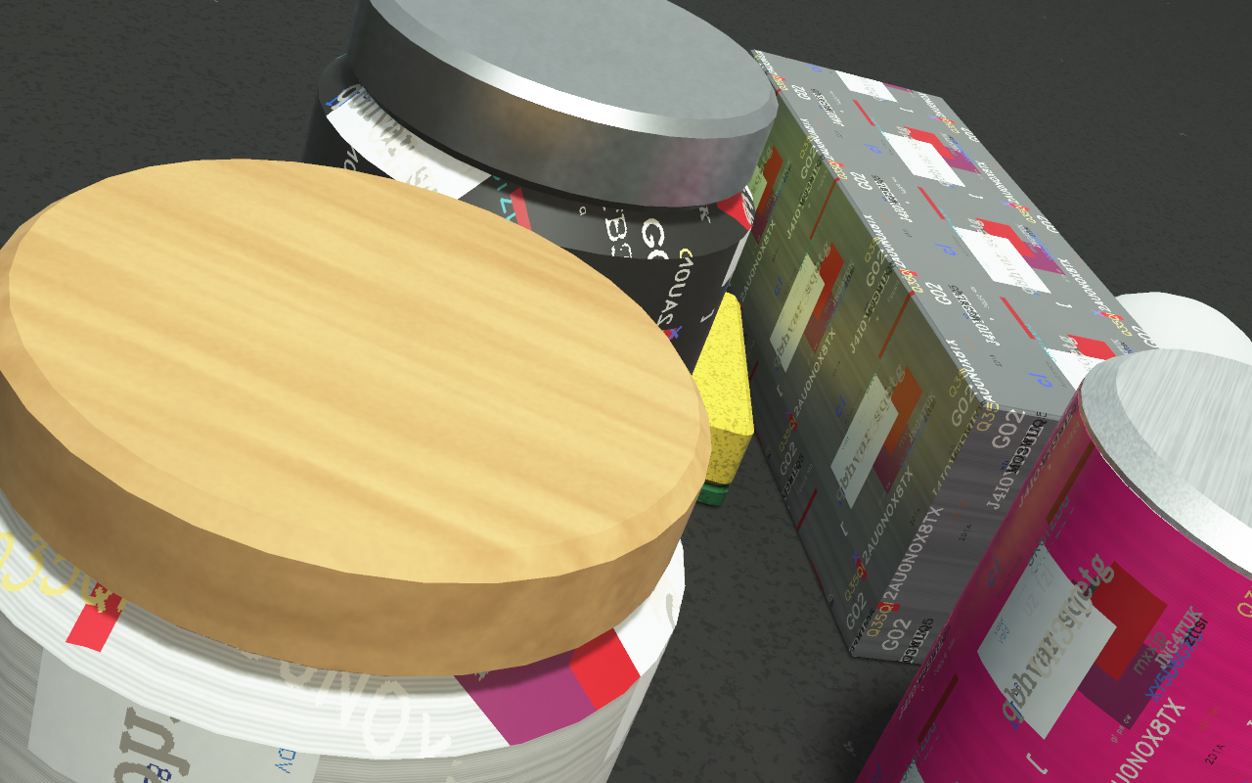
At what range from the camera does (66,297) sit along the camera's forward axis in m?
0.140

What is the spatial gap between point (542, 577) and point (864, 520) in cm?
22.4

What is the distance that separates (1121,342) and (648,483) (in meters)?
0.243

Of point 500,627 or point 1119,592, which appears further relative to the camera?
point 1119,592

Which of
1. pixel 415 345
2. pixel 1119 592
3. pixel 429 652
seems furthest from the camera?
pixel 1119 592

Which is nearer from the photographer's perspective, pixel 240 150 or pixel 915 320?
pixel 915 320

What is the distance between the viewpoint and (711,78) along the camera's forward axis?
0.226 metres

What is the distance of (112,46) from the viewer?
0.490 m

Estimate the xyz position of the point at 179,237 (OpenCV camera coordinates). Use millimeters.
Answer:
(-47, -16, 155)

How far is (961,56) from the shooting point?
2.736ft

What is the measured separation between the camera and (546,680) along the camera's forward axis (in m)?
0.142

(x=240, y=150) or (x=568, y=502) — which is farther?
(x=240, y=150)

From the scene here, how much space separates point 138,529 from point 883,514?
0.236 meters

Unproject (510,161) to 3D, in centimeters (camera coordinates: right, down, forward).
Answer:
(-1.6, -3.2, 20.5)

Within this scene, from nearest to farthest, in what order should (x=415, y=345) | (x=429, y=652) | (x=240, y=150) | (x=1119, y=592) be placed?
(x=429, y=652) < (x=415, y=345) < (x=1119, y=592) < (x=240, y=150)

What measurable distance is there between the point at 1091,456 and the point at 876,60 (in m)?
0.574

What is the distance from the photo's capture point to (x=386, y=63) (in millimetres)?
210

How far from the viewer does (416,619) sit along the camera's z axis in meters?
0.127

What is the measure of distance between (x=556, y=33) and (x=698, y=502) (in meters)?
0.176

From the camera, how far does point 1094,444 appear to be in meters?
0.229

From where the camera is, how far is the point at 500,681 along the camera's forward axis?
0.138 metres

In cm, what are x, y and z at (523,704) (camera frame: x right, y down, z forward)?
(-1.0, 2.9, 13.9)

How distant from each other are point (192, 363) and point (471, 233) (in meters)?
0.048
